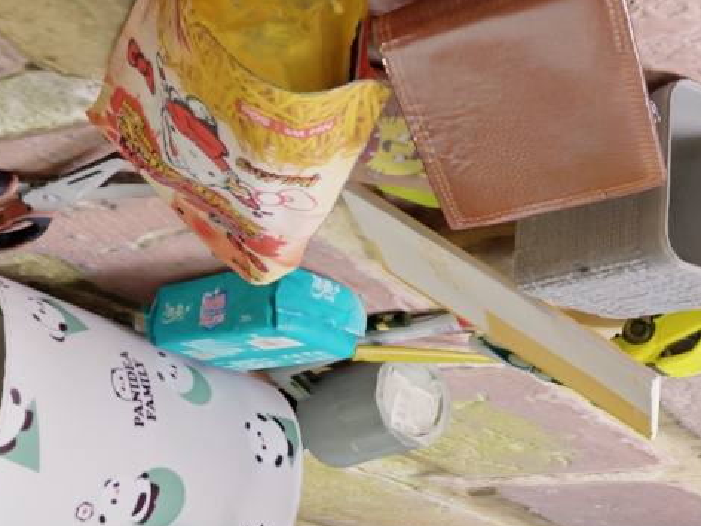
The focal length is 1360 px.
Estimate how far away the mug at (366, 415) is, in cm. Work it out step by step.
Opposite edges: (300, 429), (448, 388)
Real size ≈ 12.4 cm
Size in the image = √((448 − 300)² + (429 − 388)²) = 154 px
Distance from the camera = focal length × real size ÷ size in the image = 1360 × 12.4 ÷ 154 = 109.5 cm
